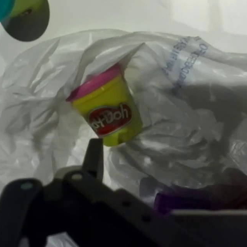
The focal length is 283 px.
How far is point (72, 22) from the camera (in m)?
0.239
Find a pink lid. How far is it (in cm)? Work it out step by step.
Position in the image: (99, 83)
Edge pixels: (66, 99), (120, 68)
Size in the image = √((120 - 66)² + (99 - 68)²) = 62 px
Real size ≈ 4.6 cm
Distance from the camera = focal length × real size / size in the image = 283 × 4.6 / 62 = 21.0 cm
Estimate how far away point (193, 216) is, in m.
0.095
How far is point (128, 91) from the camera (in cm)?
22.3
